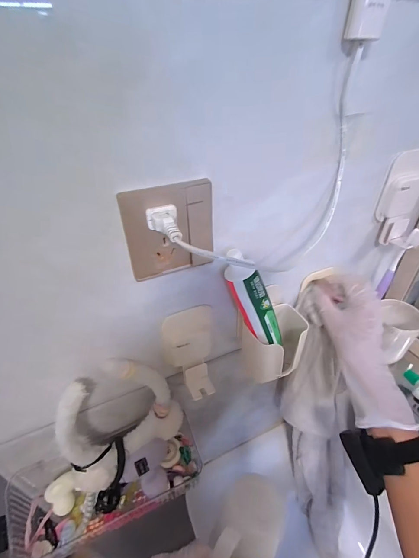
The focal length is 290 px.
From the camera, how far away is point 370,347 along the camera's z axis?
1.189 ft

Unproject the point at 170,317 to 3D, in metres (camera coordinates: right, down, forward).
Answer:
(-0.046, 0.046, 0.343)

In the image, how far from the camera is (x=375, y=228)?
421 mm

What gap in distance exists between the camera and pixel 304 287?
425mm

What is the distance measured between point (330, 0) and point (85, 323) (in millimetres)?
372

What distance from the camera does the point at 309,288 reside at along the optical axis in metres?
0.423

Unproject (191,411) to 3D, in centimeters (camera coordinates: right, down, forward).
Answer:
(-2.9, 21.6, 47.2)

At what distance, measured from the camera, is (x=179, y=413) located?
1.381ft

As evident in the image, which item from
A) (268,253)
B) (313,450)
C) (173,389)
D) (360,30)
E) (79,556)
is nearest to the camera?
(360,30)

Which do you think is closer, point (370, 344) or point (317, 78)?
point (317, 78)

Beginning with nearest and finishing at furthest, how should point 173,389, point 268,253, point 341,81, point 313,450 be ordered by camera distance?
point 341,81, point 268,253, point 173,389, point 313,450

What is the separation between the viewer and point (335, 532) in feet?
2.026

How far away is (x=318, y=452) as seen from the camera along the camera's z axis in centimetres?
57.0

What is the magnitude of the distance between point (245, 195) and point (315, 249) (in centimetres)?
15.0

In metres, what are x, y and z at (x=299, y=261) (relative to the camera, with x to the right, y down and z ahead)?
(0.122, -0.024, 0.394)

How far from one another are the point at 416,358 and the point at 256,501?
0.373m

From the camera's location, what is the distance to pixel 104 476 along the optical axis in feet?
1.209

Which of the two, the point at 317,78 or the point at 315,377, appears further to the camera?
the point at 315,377

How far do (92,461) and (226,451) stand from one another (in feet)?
1.202

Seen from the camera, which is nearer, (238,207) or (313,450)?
(238,207)

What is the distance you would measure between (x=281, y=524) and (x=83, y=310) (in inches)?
23.72

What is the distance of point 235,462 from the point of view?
2.068 feet

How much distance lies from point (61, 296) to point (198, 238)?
158 mm
